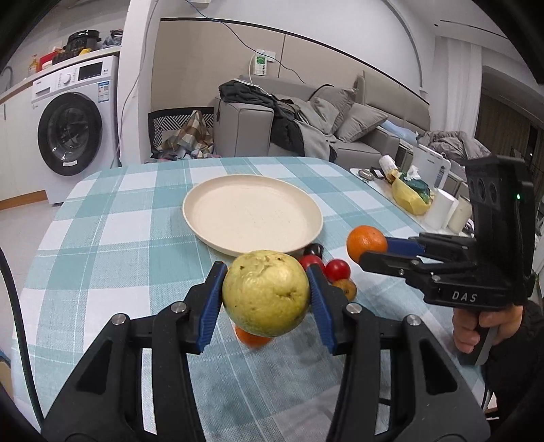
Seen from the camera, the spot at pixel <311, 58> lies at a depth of 1.445 metres.
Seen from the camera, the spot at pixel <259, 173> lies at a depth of 0.449 metres.
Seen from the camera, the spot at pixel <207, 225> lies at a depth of 0.274 metres.
